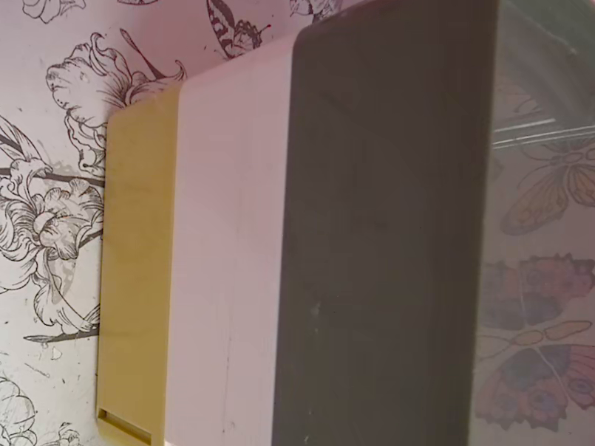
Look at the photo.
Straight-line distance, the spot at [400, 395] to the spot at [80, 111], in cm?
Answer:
23.4
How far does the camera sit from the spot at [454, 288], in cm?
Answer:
17.0
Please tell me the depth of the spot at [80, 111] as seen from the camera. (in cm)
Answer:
29.4
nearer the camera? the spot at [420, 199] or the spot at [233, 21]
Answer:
spot at [420, 199]
